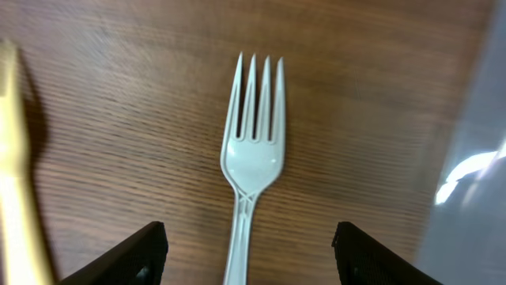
If someone said the white plastic fork at (251, 153) is to the right of the yellow fork at (27, 265) in this photo, would they be wrong?
no
Hooking the yellow fork at (27, 265) and towing it rightward across the picture would take it which way, away from the centre or toward the centre?
toward the centre
